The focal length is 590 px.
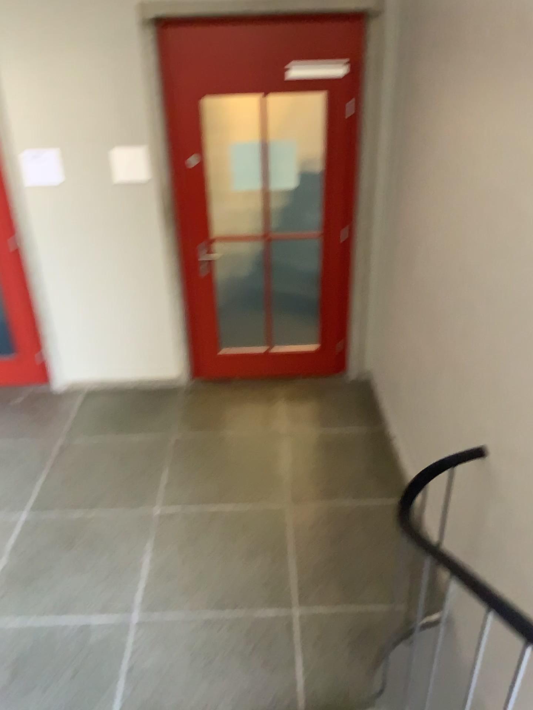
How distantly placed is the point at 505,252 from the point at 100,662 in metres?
2.26

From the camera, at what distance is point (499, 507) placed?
2.04m

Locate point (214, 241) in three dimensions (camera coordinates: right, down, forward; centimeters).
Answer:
(-36, -76, 399)

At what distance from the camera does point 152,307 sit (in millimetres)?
4141

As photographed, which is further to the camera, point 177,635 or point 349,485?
point 349,485

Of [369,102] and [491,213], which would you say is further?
[369,102]

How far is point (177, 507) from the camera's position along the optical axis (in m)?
3.28

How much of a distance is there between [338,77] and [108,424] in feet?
8.71

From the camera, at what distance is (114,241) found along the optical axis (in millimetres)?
3891

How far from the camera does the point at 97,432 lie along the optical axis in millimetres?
3924

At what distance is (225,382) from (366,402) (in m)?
1.07

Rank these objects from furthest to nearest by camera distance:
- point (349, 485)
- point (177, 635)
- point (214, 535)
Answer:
1. point (349, 485)
2. point (214, 535)
3. point (177, 635)

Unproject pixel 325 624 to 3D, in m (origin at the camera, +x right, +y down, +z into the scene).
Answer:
(0.25, 1.20, 2.60)

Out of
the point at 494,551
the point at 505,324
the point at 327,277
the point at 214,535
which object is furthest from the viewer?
the point at 327,277

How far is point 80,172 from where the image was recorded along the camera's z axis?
3.67 meters

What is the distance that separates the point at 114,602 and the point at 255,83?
2.95 m

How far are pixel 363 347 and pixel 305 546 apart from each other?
1674 millimetres

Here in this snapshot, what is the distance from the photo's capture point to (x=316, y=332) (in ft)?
14.1

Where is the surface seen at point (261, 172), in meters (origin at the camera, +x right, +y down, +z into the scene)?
(-0.04, -1.16, 3.79)

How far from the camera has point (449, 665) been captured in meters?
2.48

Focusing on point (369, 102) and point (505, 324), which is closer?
point (505, 324)

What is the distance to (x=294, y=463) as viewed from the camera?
3.59m

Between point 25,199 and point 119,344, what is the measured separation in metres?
1.14
